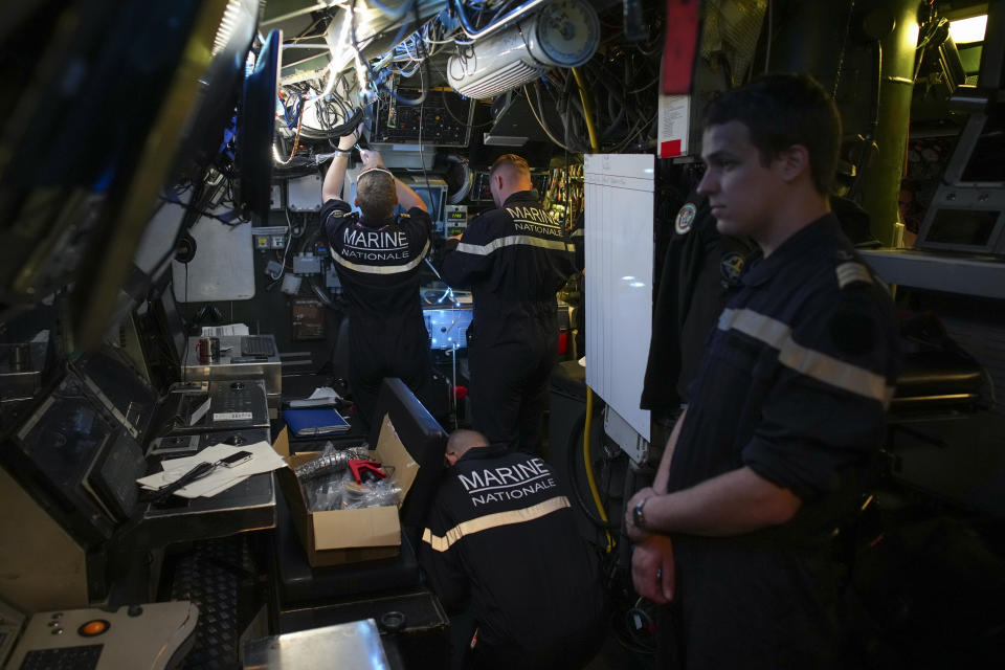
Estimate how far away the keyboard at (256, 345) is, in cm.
378.2
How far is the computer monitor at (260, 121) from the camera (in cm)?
129.9
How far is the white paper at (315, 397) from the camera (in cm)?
414.3
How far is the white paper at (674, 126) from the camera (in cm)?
232.4
